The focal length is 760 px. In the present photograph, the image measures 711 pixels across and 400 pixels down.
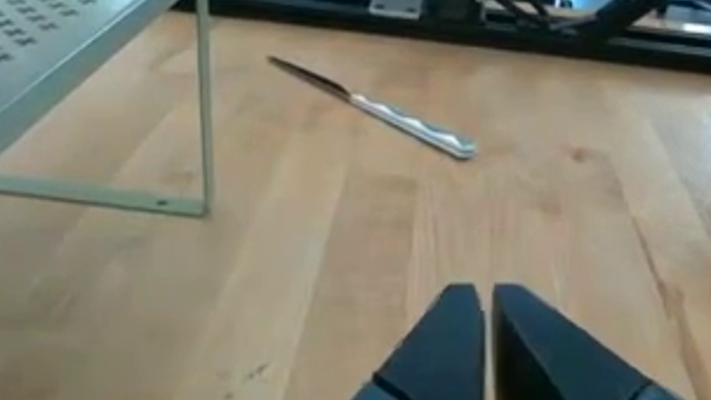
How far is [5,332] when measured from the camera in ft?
1.20

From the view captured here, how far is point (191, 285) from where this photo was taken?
404 mm

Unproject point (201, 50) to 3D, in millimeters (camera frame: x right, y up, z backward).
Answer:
(-80, 79, -407)

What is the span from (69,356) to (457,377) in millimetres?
317

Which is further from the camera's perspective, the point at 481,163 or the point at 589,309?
the point at 481,163

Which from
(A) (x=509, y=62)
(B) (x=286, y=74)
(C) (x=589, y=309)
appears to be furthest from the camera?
(A) (x=509, y=62)

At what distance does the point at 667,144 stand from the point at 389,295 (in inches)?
12.15

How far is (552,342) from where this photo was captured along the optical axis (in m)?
0.08

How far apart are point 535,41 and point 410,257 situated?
1.306 feet

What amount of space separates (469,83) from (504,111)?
0.209ft

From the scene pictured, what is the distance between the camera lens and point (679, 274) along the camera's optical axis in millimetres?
438

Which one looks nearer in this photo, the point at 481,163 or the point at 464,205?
the point at 464,205

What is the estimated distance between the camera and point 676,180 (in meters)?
0.54

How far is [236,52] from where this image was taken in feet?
2.27

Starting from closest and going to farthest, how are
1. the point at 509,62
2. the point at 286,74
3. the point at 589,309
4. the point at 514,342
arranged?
the point at 514,342
the point at 589,309
the point at 286,74
the point at 509,62

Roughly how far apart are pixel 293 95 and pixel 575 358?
0.55 metres

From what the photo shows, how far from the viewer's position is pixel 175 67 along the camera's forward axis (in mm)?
652

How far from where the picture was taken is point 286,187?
1.624ft

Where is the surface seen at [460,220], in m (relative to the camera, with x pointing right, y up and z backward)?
(0.066, -0.012, -0.474)

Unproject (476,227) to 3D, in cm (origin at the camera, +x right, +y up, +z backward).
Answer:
(7.6, -1.6, -46.7)

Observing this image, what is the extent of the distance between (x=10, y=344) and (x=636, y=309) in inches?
12.35

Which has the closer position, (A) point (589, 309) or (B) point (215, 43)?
(A) point (589, 309)

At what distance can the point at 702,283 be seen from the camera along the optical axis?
43.0 centimetres
